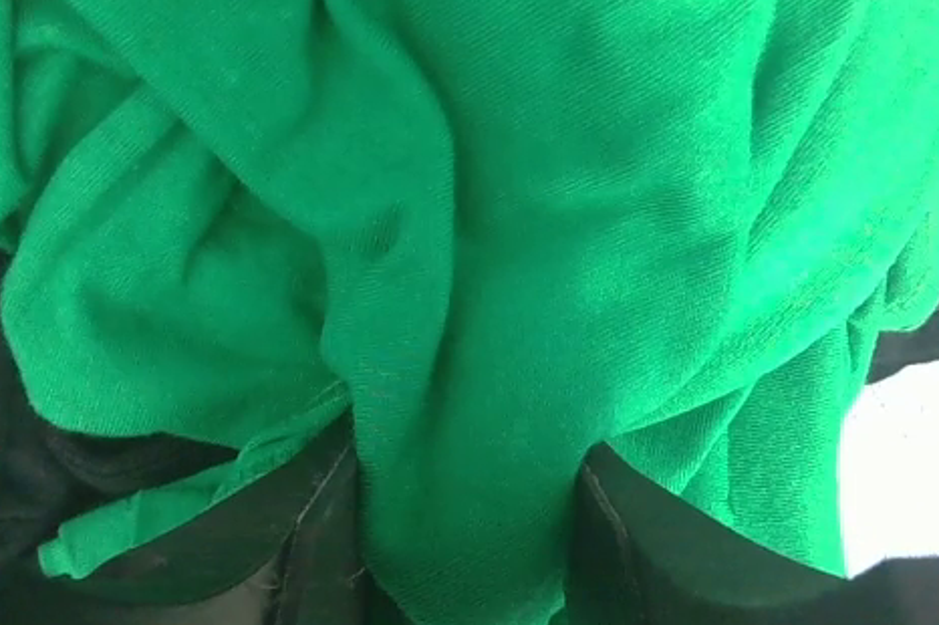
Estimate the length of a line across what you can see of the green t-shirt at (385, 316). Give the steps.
Actual size: about 17.1 cm
Opposite edges: (3, 316), (925, 316)
Size in pixels = 925 - 3 = 922 px
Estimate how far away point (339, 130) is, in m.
0.114
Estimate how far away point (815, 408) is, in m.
0.144
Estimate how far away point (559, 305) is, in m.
0.111
